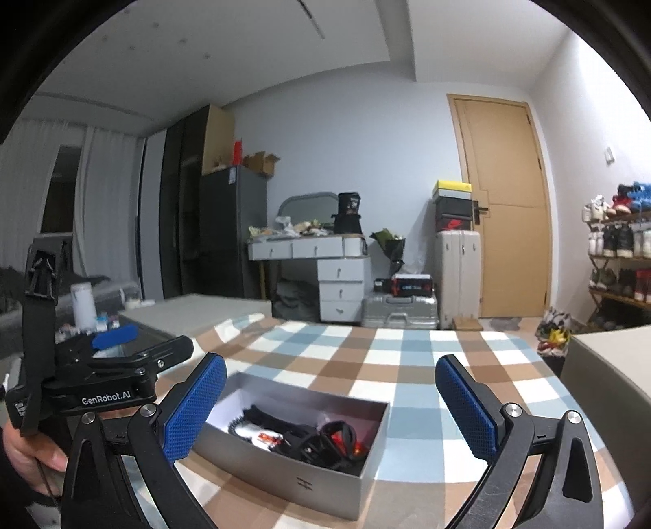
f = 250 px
Question: Work out how far pixel (209, 256) is from the camera's viewpoint.
A: 2.09 metres B: 3.01 metres
Answer: A

Question: Could you estimate how much farther pixel (277, 332) is from the camera than the open grey cardboard box seen at (301, 468)?
A: 0.89 metres B: 0.47 metres
Answer: B

Question: Which is nearest the camera out of pixel (395, 276) and pixel (220, 376)?
A: pixel (220, 376) B: pixel (395, 276)
Answer: A

Question: Pixel (411, 221) is how far from the camera?
A: 2.02 metres B: 1.11 metres C: 3.70 metres D: 0.60 metres
Answer: A

Question: In three-dimensional space, how far apart are pixel (526, 181) and the open grey cardboard box seen at (301, 468)?
A: 13.28 metres B: 7.67 metres C: 4.43 metres D: 2.56 metres
Answer: D

Question: what depth is pixel (526, 181) at
A: 1.63 metres B: 2.95 metres
Answer: A

Question: Determine whether pixel (244, 231) is located at a distance greater than 5 metres from the camera.
A: Yes B: No
Answer: B

